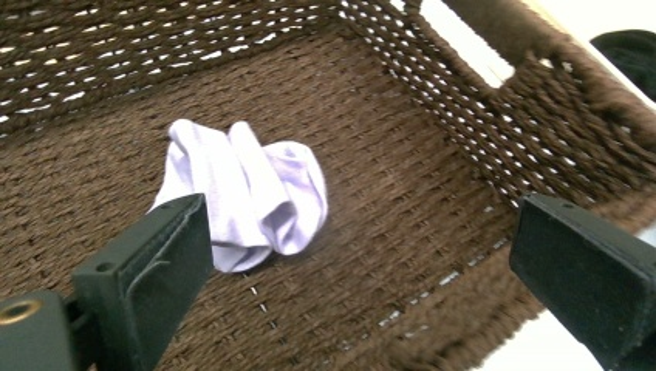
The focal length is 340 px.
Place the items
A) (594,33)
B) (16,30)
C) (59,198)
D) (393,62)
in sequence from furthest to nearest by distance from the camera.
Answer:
(594,33) → (393,62) → (59,198) → (16,30)

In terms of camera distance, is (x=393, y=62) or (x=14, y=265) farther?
(x=393, y=62)

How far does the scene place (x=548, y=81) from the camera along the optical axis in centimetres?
17.8

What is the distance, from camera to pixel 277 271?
0.715 ft

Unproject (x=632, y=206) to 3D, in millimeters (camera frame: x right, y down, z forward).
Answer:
(131, 9, 144)

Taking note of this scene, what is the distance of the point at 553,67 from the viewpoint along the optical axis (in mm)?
173

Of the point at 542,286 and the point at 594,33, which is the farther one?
the point at 594,33

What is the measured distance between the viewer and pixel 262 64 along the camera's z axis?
0.935 ft

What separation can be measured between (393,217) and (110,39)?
229mm

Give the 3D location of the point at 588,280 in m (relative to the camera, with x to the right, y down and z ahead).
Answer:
(0.054, 0.020, 0.069)

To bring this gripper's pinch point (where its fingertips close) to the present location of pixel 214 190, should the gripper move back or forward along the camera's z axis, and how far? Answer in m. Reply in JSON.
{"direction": "forward", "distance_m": 0.070}

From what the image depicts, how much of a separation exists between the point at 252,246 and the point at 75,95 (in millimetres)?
187

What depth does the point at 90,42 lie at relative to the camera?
0.718 ft

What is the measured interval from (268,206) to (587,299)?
0.147m

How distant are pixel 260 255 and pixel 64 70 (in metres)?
0.185

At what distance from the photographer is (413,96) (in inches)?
11.21

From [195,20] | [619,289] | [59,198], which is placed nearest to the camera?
[619,289]

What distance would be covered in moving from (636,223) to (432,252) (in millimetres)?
122

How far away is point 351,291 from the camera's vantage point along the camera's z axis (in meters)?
0.216

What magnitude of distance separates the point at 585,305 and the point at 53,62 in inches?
11.64

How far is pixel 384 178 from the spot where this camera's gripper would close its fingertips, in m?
0.144

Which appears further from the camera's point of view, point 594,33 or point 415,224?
point 594,33

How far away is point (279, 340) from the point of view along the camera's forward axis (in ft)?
0.658

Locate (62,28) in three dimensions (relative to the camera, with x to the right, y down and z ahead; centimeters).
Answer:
(-16.2, -9.6, 20.3)

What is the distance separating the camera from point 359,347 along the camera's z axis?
0.187m

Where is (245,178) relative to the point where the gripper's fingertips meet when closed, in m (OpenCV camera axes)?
(-0.061, -0.012, 0.092)

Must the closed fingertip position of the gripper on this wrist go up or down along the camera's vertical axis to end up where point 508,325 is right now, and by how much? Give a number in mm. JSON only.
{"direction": "down", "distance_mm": 40}
